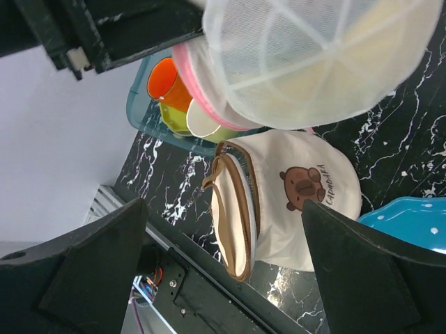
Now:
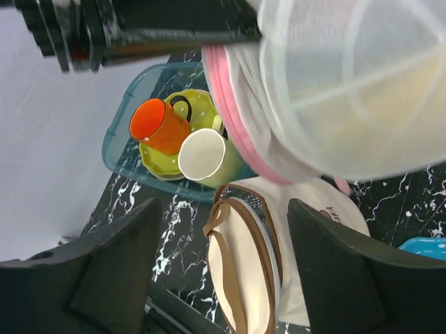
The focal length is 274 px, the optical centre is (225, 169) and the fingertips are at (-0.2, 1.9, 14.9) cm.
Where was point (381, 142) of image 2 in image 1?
[298, 109]
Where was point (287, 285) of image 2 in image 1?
[265, 232]
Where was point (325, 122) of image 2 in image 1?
[255, 97]
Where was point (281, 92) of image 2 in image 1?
[222, 79]
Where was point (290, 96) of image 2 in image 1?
[228, 81]
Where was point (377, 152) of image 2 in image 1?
[297, 115]
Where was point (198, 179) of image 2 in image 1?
[203, 136]
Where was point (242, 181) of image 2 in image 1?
[237, 139]
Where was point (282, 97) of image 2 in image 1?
[223, 81]
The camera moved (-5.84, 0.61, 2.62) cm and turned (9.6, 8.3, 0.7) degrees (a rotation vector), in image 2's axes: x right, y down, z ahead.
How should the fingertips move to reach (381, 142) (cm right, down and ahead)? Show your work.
In image 1: (298, 109)
Lens distortion: small
Without the rotation = (298, 109) rotated by (-9.6, -8.3, -0.7) degrees = (255, 156)
Shift in x = 255 − 381 = -126 px
Pixels from centre = 255 − 225 = 30 px
Depth = (focal length × move right − pixels from centre × move ahead) / shift = (274 × (-5.84) − 30 × 2.62) / (-126) = (-1600.16 − 78.6) / (-126) = -1678.76 / (-126) = 13.3 cm
Right of the camera = (x − centre x) × depth / focal length = (381 − 225) × 13.3 / 274 = 7.6 cm
Down from the camera = (y − centre y) × depth / focal length = (142 − 169) × 13.3 / 274 = -1.3 cm
From the fingertips = (right, down, depth) − fingertips = (7.6, -1.3, 13.3) − (-0.2, 1.9, 14.9) = (7.8, -3.2, -1.6) cm
Between the fingers? no
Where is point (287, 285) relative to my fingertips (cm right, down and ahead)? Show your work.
In image 1: (265, 232)
Lens distortion: small
Without the rotation = (265, 232) rotated by (-9.6, -8.3, -0.7) degrees = (227, 282)
Shift in x = 227 − 287 = -60 px
Pixels from centre = 227 − 225 = 2 px
Depth = (focal length × move right − pixels from centre × move ahead) / shift = (274 × (-5.84) − 2 × 2.62) / (-60) = (-1600.16 − 5.24) / (-60) = -1605.4 / (-60) = 26.8 cm
Right of the camera = (x − centre x) × depth / focal length = (287 − 225) × 26.8 / 274 = 6.1 cm
Down from the camera = (y − centre y) × depth / focal length = (285 − 169) × 26.8 / 274 = 11.3 cm
From the fingertips = (right, down, depth) − fingertips = (6.1, 11.3, 26.8) − (-0.2, 1.9, 14.9) = (6.3, 9.4, 11.9) cm
Between the fingers? no
